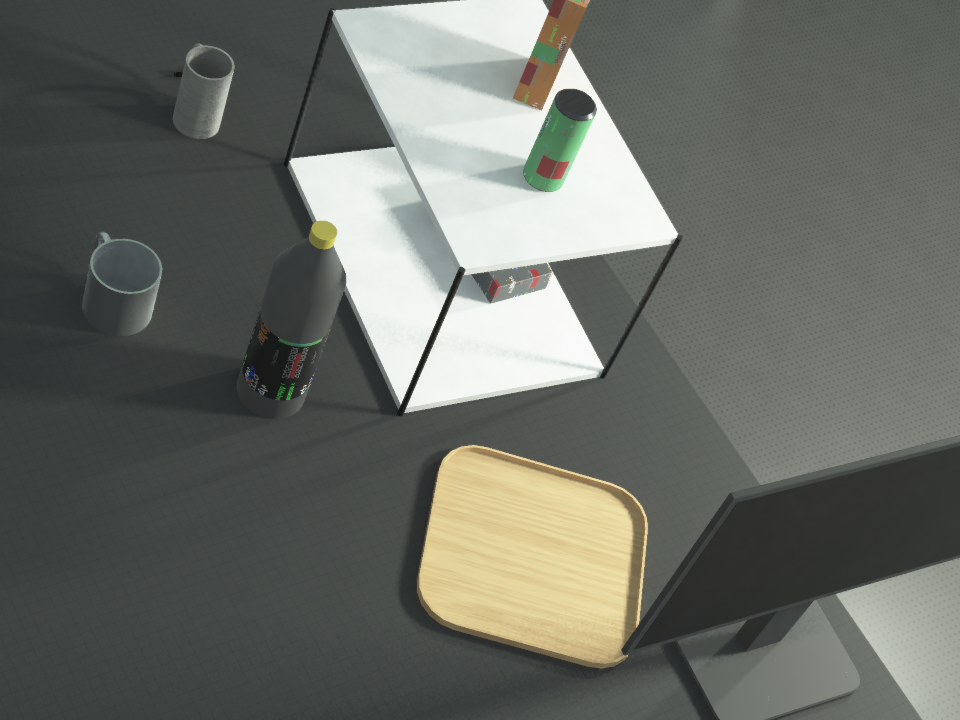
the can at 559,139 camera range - 7.3 feet
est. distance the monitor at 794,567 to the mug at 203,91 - 3.4 feet
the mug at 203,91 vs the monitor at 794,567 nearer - the monitor
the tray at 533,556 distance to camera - 7.6 feet
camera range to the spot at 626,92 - 13.6 feet
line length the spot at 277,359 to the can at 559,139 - 1.4 feet
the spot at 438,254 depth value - 8.5 feet
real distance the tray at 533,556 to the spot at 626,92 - 6.6 feet
